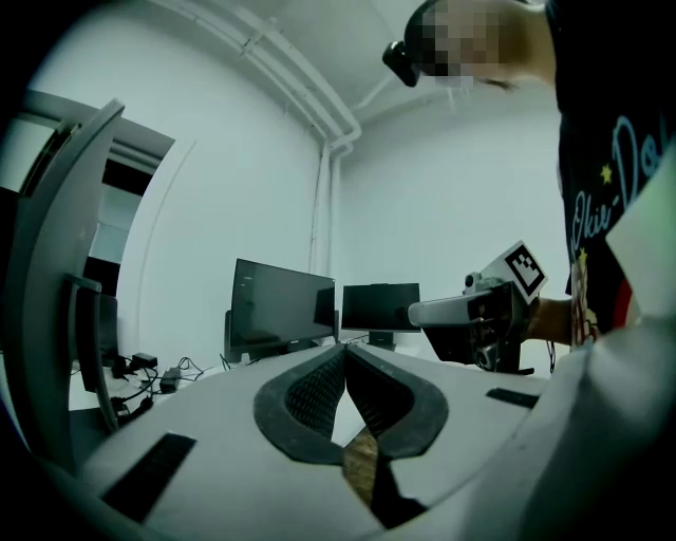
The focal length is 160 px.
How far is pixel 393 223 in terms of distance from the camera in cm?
130.6

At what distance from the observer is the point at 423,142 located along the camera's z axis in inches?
52.16

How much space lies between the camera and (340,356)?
0.314 feet

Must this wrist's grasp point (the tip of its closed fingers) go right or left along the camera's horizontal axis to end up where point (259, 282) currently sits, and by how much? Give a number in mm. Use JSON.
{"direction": "left", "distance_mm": 358}

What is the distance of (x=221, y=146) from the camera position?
27.07 inches

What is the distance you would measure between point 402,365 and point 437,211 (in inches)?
55.34

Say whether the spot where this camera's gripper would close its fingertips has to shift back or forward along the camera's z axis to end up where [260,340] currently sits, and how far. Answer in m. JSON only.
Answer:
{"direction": "forward", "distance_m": 0.494}

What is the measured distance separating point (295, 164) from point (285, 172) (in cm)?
17.6

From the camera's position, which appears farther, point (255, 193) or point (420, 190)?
point (420, 190)

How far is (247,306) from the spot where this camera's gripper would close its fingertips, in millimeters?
621

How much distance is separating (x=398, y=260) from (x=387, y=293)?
32.0 centimetres

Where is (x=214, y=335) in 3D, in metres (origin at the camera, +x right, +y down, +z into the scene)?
(-0.598, 0.318, 0.613)

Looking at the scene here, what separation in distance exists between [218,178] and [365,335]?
1.495 meters

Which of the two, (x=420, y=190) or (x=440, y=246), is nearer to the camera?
(x=440, y=246)

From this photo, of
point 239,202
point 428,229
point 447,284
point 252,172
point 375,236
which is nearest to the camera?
point 239,202

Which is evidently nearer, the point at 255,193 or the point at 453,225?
the point at 255,193

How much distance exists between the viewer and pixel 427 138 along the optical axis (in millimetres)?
1310

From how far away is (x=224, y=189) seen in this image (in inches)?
28.55

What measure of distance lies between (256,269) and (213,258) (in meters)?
0.270

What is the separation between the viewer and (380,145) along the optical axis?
158.3 centimetres

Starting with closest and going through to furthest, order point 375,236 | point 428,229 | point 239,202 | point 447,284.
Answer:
point 239,202, point 447,284, point 428,229, point 375,236

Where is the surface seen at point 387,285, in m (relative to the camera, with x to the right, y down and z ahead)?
(0.320, 0.117, 1.072)

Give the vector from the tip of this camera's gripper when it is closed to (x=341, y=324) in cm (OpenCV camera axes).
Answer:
(0.0, 35.4, 101.0)

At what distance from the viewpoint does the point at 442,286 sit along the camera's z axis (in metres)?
1.034

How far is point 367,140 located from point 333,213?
121.5cm

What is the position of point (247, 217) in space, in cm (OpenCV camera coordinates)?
(-54.8, -30.6, 84.2)

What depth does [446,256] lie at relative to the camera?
1.056 m
